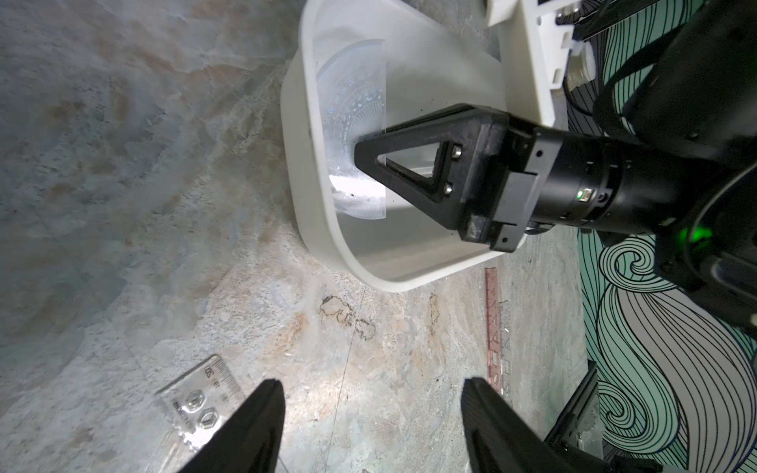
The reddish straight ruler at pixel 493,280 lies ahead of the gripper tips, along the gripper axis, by 227 millimetres.
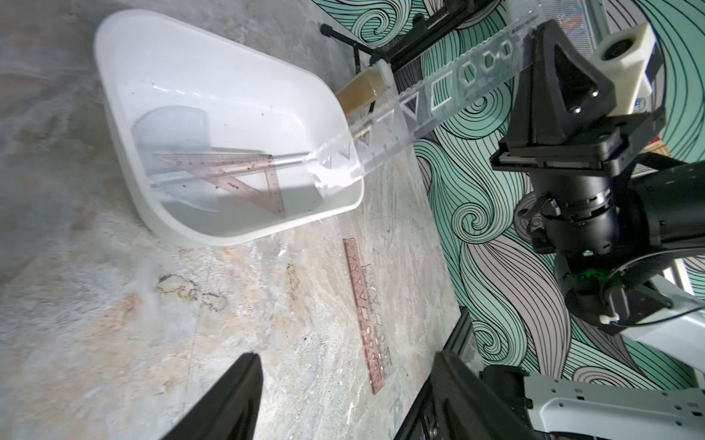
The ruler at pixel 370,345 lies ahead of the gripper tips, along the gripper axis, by 187 millimetres.
